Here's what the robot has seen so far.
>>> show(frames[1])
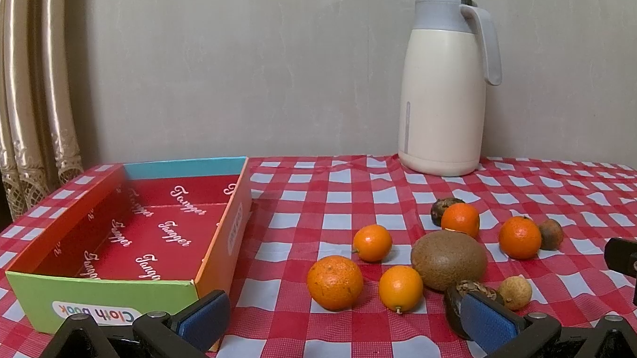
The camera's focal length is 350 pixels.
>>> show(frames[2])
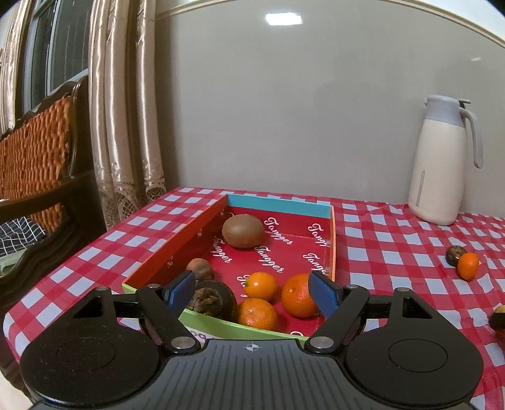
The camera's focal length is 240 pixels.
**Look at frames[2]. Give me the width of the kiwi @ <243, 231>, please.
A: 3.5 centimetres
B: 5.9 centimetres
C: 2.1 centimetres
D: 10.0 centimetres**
B: 5.9 centimetres

